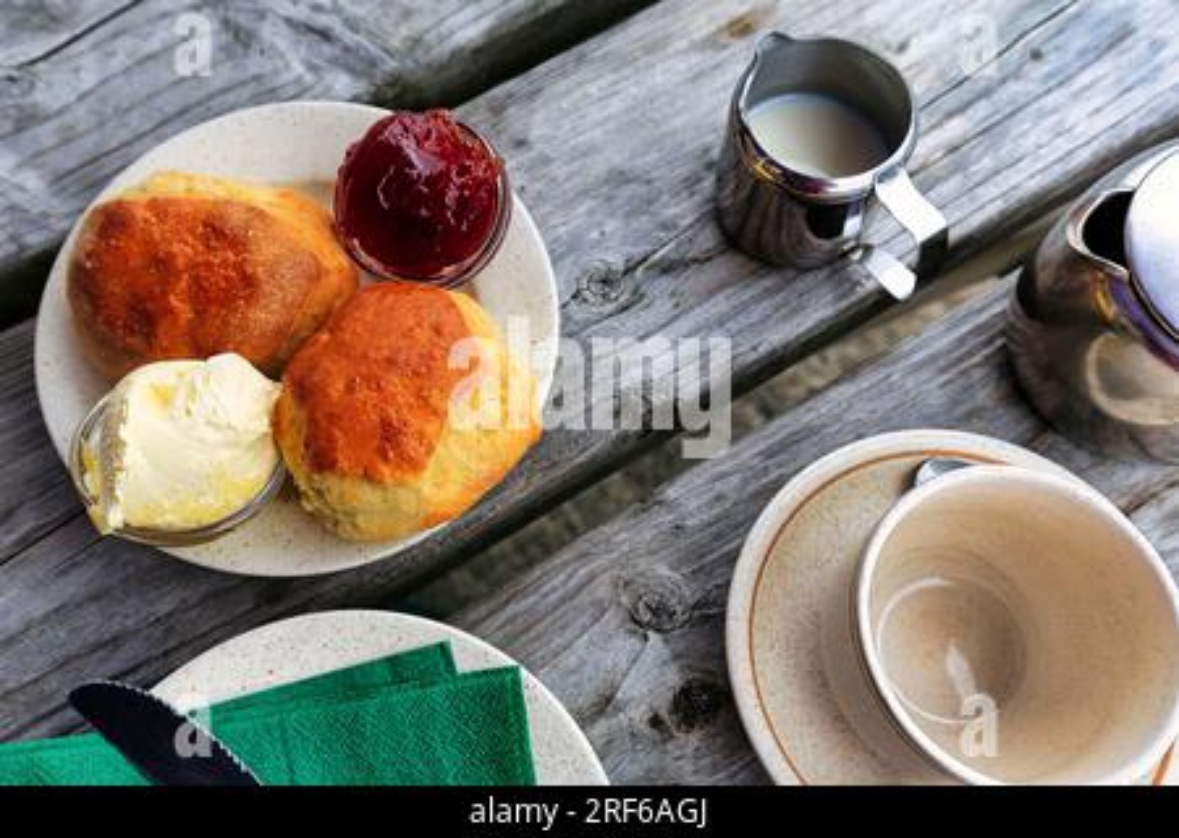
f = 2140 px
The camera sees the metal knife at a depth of 709 mm.
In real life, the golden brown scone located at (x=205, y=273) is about 97 mm long.
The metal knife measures 24 mm across.
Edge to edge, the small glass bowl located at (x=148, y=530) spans 64 mm.
